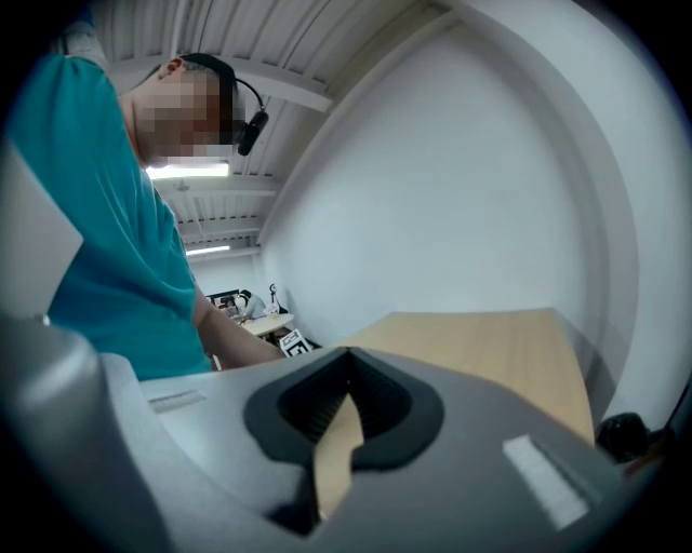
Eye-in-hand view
Tell me the distance from the viewpoint to the point at (213, 255). 3.85 m
I want to know how far the point at (348, 252) is from the camera. 1.46 m
For my depth test, please say which of the point at (335, 131) and the point at (285, 145) is the farther object. The point at (285, 145)
Report the depth value at the point at (289, 190). 2.29 m
Need depth of the point at (406, 273) from the camera. 1.04 m
the depth at the point at (322, 245)? 1.78 m
